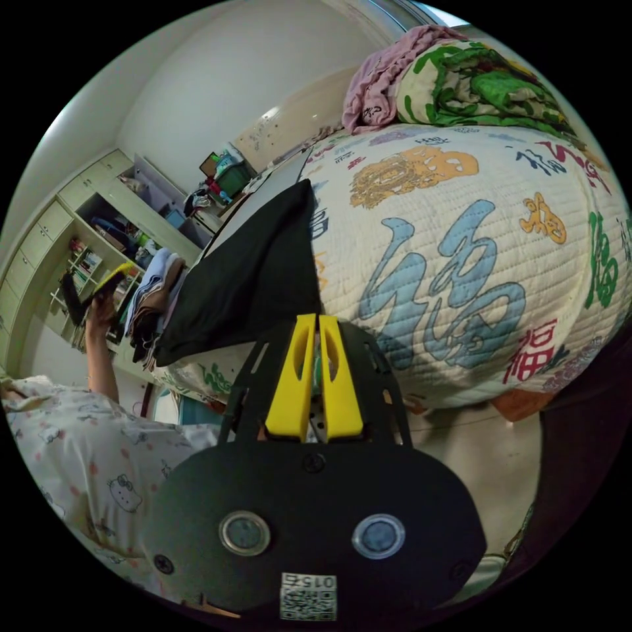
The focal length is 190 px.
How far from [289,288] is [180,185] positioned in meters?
4.78

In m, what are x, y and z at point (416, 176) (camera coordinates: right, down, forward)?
(0.178, -0.261, 0.244)

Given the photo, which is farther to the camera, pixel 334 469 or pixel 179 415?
pixel 179 415

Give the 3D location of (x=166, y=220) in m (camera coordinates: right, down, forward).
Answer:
(-3.310, -2.255, 2.962)

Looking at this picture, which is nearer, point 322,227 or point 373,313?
point 373,313

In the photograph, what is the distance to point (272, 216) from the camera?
49.8 cm

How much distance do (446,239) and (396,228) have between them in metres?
0.07

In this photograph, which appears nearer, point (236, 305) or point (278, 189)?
point (236, 305)

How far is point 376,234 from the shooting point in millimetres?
246

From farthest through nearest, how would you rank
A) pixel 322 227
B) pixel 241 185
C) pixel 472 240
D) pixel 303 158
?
1. pixel 241 185
2. pixel 303 158
3. pixel 322 227
4. pixel 472 240

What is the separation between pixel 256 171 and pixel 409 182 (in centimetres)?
376.6

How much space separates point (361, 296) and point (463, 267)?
0.444ft

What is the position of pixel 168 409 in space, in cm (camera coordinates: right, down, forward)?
(-116.4, 67.7, 110.3)

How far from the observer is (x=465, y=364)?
0.687 feet

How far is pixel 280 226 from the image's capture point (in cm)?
43.6

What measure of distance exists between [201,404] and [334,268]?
145.6cm

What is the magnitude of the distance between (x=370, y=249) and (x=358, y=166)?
40.2 cm

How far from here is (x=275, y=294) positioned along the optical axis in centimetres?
33.6

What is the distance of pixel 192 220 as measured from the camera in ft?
10.24

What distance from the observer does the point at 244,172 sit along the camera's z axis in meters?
2.58

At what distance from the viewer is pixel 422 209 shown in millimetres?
212

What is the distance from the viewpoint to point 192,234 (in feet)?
11.89

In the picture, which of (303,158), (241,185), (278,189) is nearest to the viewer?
(278,189)
